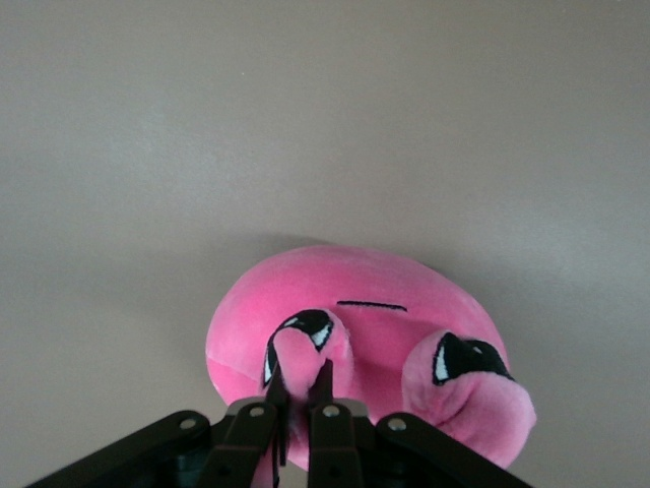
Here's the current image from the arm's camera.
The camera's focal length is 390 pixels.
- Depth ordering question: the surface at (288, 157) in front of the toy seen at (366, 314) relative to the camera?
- No.
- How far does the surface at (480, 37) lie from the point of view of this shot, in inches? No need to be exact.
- That's 12 inches.
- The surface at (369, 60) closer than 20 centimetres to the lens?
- No.
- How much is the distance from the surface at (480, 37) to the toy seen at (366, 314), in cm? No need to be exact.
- Around 25 centimetres, point to point.
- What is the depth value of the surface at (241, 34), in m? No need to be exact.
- 0.30 metres, roughly.
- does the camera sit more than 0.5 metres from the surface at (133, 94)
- No.
